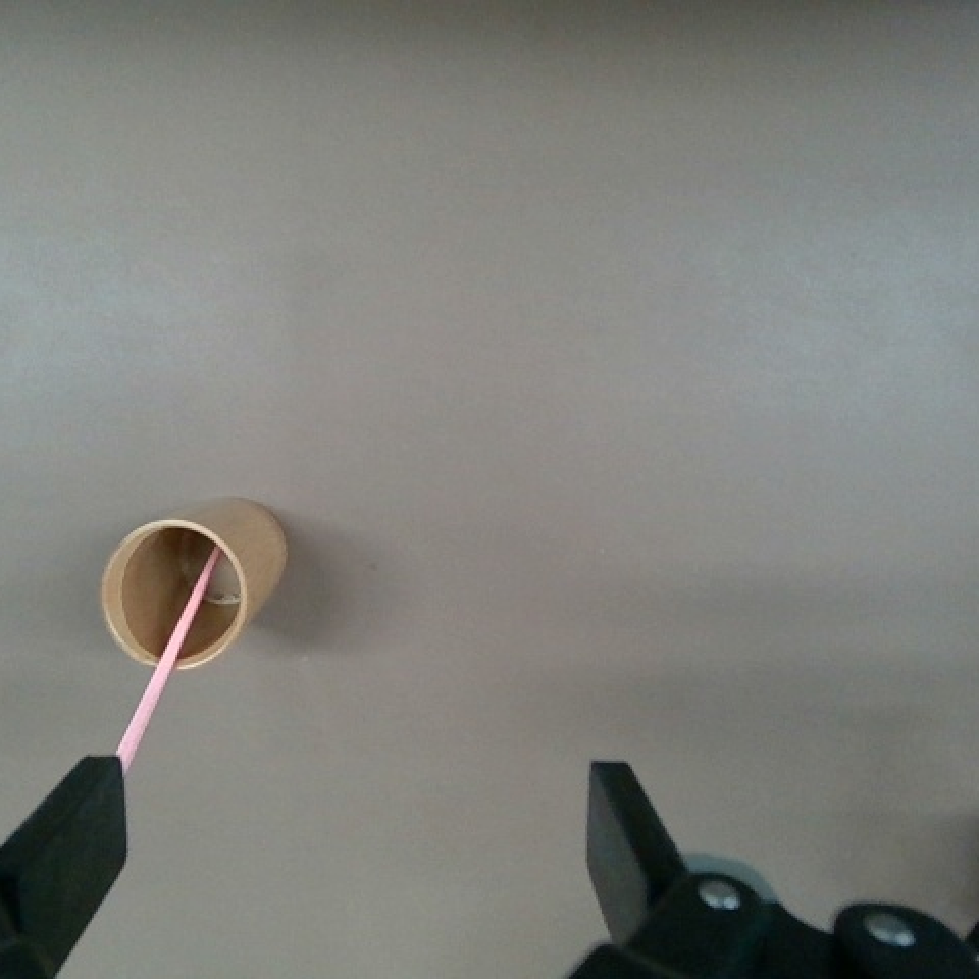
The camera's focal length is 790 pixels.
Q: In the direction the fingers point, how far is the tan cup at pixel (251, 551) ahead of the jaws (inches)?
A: 11.5 in.
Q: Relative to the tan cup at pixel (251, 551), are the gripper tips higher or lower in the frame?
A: Lower.
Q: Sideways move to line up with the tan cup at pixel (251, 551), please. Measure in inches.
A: 3.2 in to the left.
